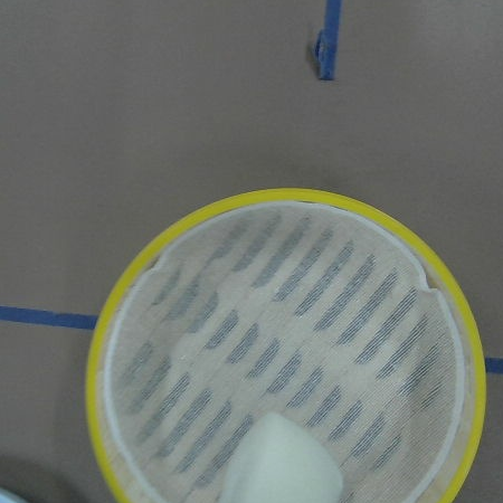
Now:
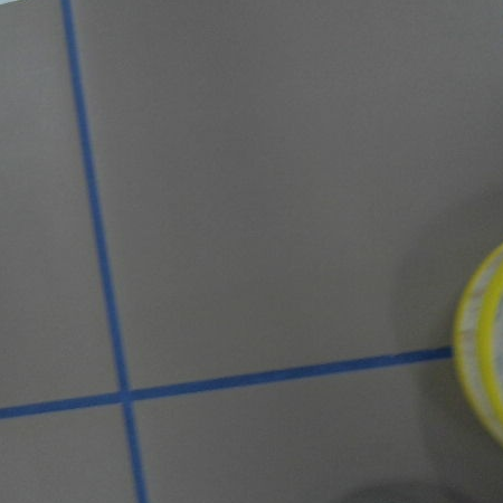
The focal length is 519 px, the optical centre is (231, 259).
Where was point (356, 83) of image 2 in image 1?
[60, 4]
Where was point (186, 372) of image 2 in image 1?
out of view
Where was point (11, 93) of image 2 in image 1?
out of view
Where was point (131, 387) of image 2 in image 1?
out of view
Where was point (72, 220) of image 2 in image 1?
out of view
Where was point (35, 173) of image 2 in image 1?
out of view
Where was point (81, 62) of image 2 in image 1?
out of view
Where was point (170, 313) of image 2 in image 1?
out of view
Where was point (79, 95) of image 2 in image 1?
out of view
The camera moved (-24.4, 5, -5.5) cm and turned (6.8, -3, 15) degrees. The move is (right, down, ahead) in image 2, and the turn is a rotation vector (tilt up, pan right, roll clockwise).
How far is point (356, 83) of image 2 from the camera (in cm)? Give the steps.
Same point in image 1: (60, 4)
Lens distortion: small
With the camera's turn undone = (60, 4) rotated by (-6.8, 3, -15) degrees = (48, 125)
Shift in x = 48 - 356 = -308 px
Pixels from centre = 48 - 231 = -183 px
Depth = (focal length × move right - pixels from centre × move ahead) / shift = (519 × (-24.4) - (-183) × (-5.5)) / (-308) = (-12663.6 - 1006.5) / (-308) = -13670.1 / (-308) = 44.4 cm
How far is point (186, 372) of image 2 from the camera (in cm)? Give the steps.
Same point in image 1: out of view, so can't triangulate
Depth by eye ≈ 44.9 cm
